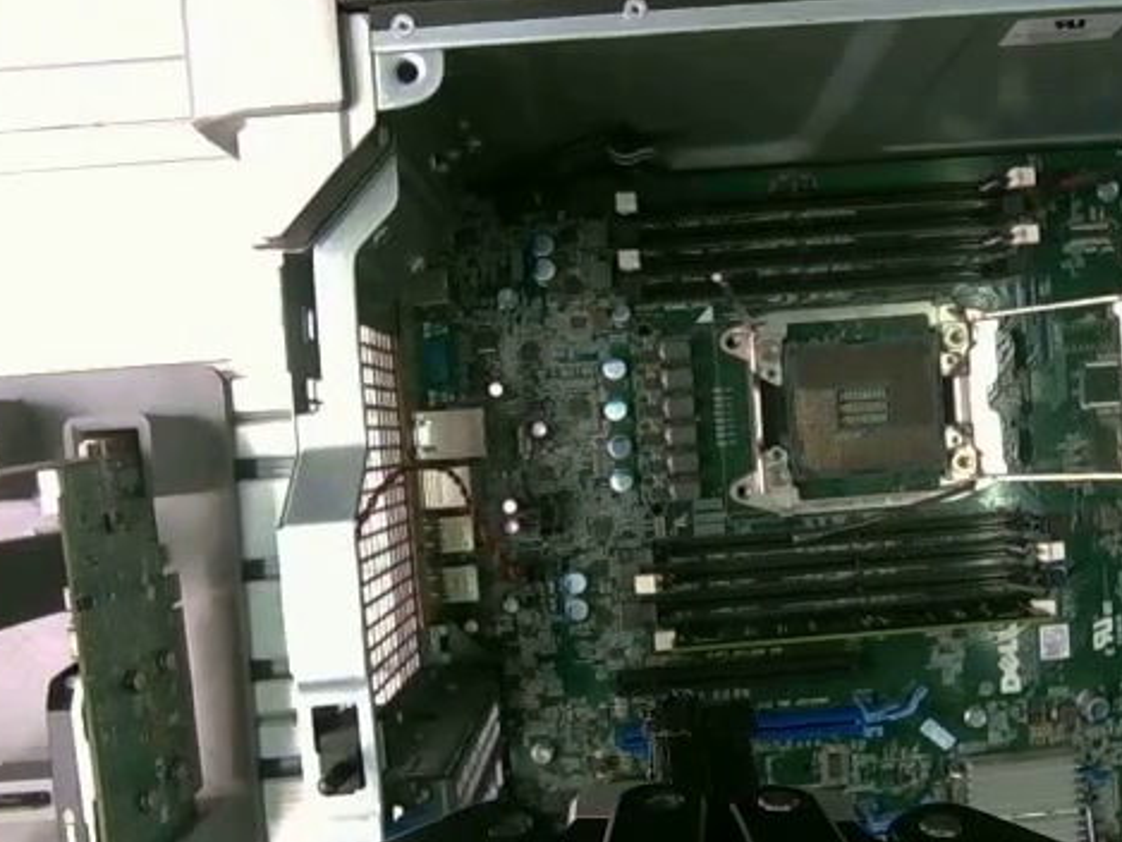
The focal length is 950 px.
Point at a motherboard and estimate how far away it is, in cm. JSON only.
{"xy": [840, 450], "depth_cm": 35.1}
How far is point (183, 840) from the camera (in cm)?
32.9
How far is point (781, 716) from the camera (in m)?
0.353
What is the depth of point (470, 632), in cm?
34.7
